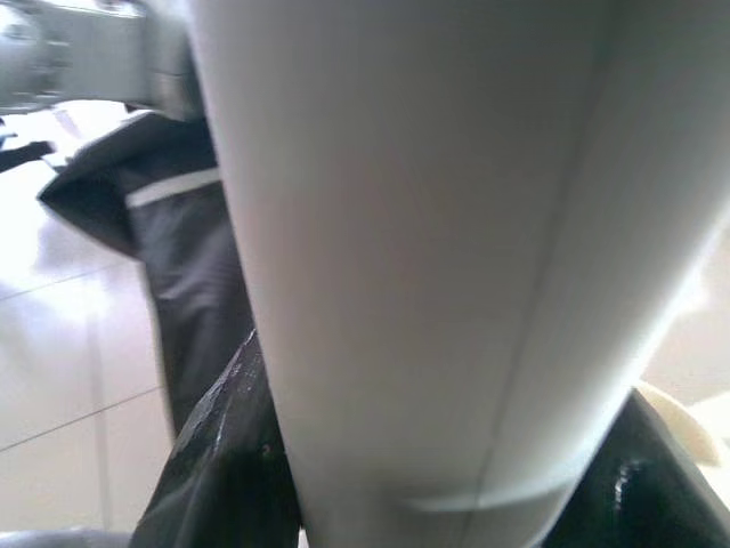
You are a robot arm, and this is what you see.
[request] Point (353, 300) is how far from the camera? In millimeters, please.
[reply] Its depth is about 54 millimetres.
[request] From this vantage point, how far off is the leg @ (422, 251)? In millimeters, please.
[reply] Around 49 millimetres.
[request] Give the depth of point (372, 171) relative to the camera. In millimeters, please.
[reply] 46 millimetres or so.
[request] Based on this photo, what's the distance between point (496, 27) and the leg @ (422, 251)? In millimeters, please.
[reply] It's about 22 millimetres.
